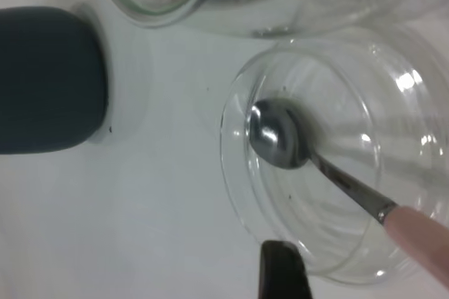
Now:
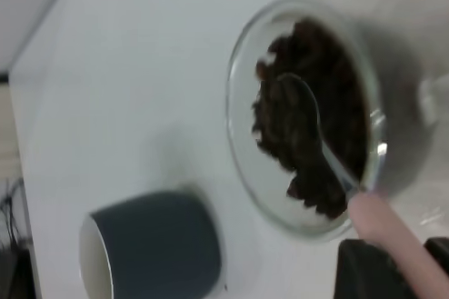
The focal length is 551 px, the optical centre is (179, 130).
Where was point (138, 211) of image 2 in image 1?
[7, 23]
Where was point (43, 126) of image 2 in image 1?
out of view
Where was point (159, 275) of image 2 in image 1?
[23, 104]
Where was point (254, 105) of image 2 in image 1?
out of view
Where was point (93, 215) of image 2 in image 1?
out of view
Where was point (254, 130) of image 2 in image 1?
out of view
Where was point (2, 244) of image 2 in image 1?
out of view
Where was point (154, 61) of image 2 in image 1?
out of view
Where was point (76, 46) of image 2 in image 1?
out of view
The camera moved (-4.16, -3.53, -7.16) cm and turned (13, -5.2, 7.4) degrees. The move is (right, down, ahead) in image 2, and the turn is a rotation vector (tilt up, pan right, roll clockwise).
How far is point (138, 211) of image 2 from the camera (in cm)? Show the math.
Match in image 1: (7, 23)
Lens distortion: small
With the camera's turn undone = (7, 23) rotated by (-13, 5.2, -7.4) degrees = (59, 169)
Disparity in x = 59 - 138 = -79 px
Pixels from centre = 59 - 179 = -120 px
Depth = (focal length * move right - pixels from centre * move ahead) / disparity = (551 * (-4.16) - (-120) * (-7.16)) / (-79) = (-2292.16 - 859.2) / (-79) = -3151.36 / (-79) = 39.9 cm
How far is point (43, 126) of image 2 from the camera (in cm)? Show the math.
Match in image 1: out of view, so can't triangulate
Depth: about 83.0 cm
